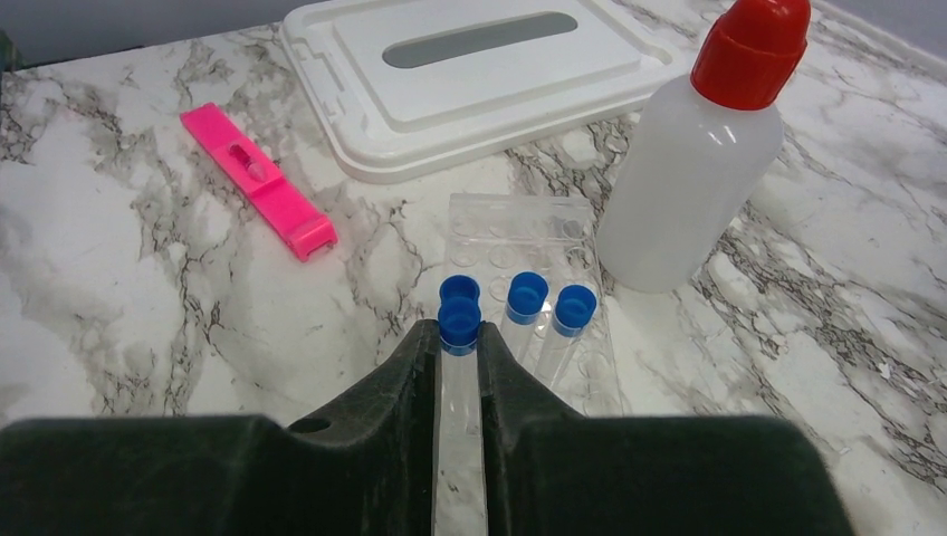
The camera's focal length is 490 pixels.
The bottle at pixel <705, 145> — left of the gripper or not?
Nope
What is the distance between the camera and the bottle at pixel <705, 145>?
About 19.3cm from the camera.
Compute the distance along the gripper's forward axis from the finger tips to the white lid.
I'd say 23.4cm.
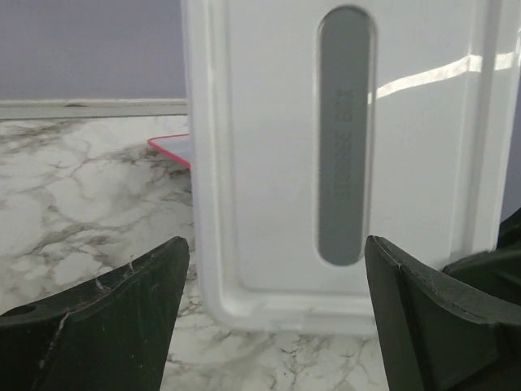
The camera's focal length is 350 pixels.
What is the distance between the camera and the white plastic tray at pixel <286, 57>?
About 21.9cm from the camera.
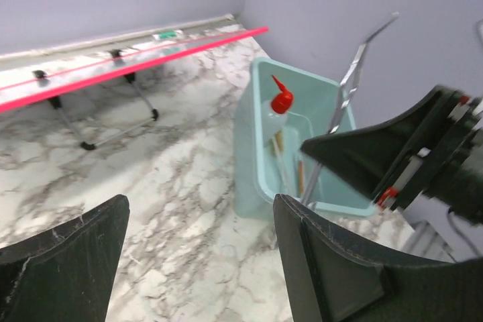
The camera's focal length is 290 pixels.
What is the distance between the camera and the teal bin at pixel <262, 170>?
About 41.4cm from the camera.
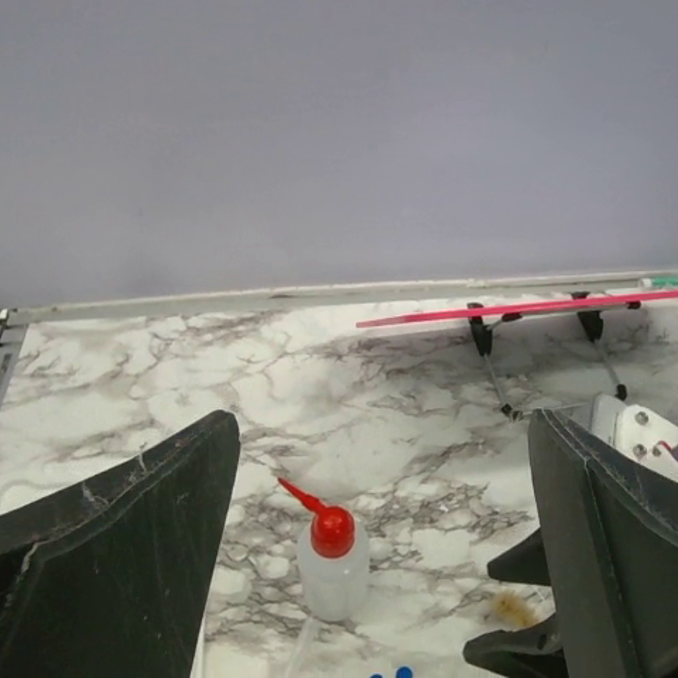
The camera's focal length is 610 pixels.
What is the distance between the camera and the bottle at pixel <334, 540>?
About 44.8cm from the camera.
